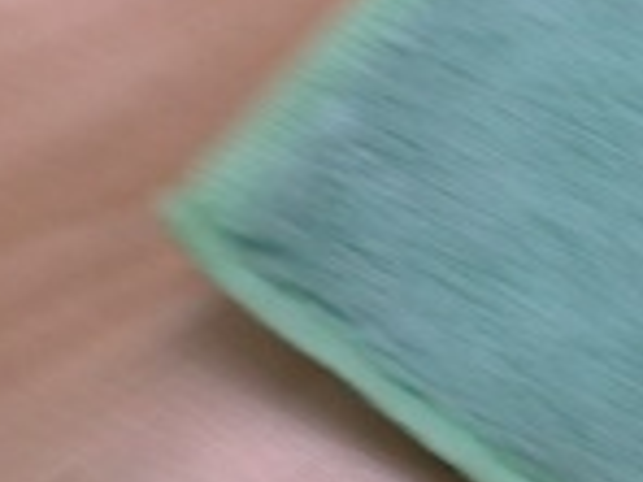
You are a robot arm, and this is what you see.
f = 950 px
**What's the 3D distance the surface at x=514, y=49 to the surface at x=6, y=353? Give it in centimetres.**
9.1 cm

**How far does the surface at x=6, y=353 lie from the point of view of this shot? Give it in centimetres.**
12.8 cm

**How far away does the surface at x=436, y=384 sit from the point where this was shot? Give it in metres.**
0.125 m

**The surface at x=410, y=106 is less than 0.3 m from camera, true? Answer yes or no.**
yes

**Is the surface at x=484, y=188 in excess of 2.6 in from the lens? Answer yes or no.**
yes

